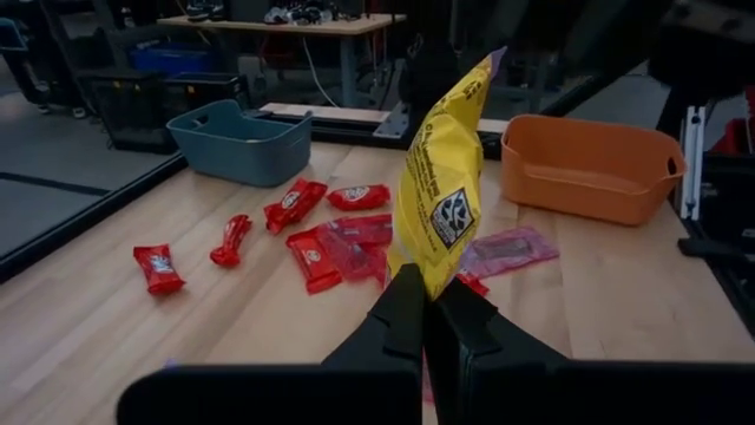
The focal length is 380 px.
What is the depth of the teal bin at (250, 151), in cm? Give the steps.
True span ≈ 20.5 cm
Edge pixels: (170, 131), (309, 153)
Apparent span = √((309 - 170)² + (153 - 131)²) = 141 px
Depth = focal length · true span / apparent span = 380 · 20.5 / 141 = 55.2 cm
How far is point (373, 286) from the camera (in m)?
0.390
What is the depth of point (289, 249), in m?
0.444
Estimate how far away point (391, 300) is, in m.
0.080
